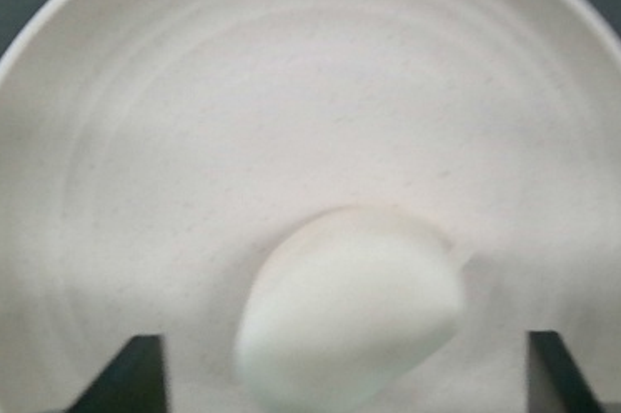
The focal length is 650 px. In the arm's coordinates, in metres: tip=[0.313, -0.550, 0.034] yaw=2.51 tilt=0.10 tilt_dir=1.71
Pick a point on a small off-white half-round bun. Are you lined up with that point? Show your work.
Small off-white half-round bun: pixel (347, 313)
Spot straight below the gripper: (348, 333)
Gap right in the image: about 0.000 m
Gap up in the image: about 0.006 m
Image right, in the arm's axes = (cos(yaw), sin(yaw)) = (cos(2.51), sin(2.51)) = (-0.807, 0.590)
Image up, in the arm's axes = (-sin(yaw), cos(yaw)) = (-0.590, -0.807)
Move = gap right * image right + gap up * image up = 0.000 * (-0.807, 0.590) + 0.006 * (-0.590, -0.807) = (-0.004, -0.005) m
New position = tip + move = (0.313, -0.550) + (-0.004, -0.005) = (0.309, -0.555) m
Length of the move = sqrt((-0.004)^2 + (-0.005)^2) = 0.006 m
Lined up (within 0.02 m)? 0.006 < 0.02, so yes
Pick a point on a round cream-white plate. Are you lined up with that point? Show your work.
Round cream-white plate: pixel (150, 144)
Spot straight below the gripper: (348, 333)
Gap right in the image: about -0.056 m
Gap up in the image: about 0.056 m
Image right, in the arm's axes = (cos(yaw), sin(yaw)) = (cos(2.51), sin(2.51)) = (-0.807, 0.590)
Image up, in the arm's axes = (-sin(yaw), cos(yaw)) = (-0.590, -0.807)
Move = gap right * image right + gap up * image up = -0.056 * (-0.807, 0.590) + 0.056 * (-0.590, -0.807) = (0.012, -0.078) m
New position = tip + move = (0.313, -0.550) + (0.012, -0.078) = (0.325, -0.628) m
Length of the move = sqrt(0.012^2 + (-0.078)^2) = 0.079 m
Lined up (within 0.02 m)? 0.079 >= 0.02, so no
